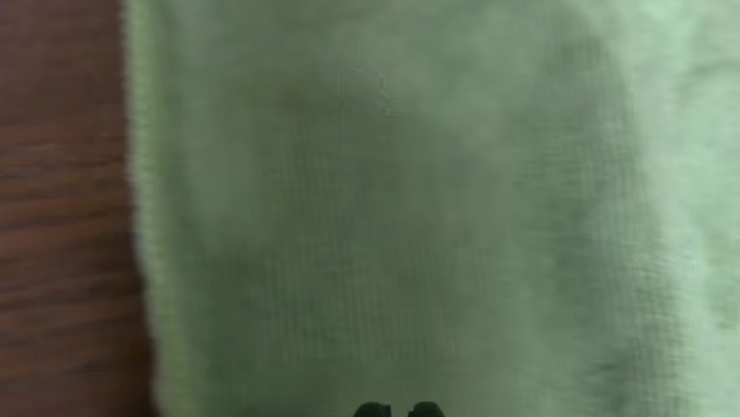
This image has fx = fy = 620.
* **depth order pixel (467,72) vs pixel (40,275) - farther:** Pixel (467,72).
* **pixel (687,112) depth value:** 16.9 centimeters.
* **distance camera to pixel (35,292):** 13.2 centimeters.
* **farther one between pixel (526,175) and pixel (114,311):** Pixel (526,175).
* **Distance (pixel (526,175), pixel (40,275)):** 11.5 centimeters.
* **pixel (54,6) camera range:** 15.2 centimeters.
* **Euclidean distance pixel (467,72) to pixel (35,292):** 11.5 centimeters.
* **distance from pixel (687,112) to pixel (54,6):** 16.8 centimeters.
